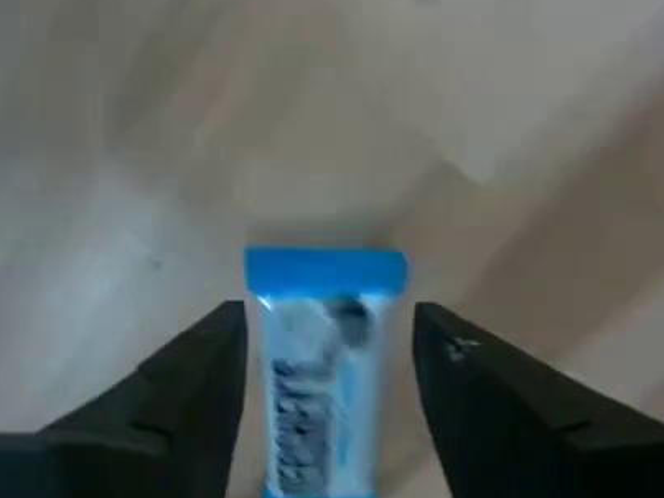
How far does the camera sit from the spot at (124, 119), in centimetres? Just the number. 10.1
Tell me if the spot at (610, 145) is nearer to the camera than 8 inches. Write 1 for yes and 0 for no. 1
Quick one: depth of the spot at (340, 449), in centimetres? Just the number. 14.1
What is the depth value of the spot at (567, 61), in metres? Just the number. 0.108
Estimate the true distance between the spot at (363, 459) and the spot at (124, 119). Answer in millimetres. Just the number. 105
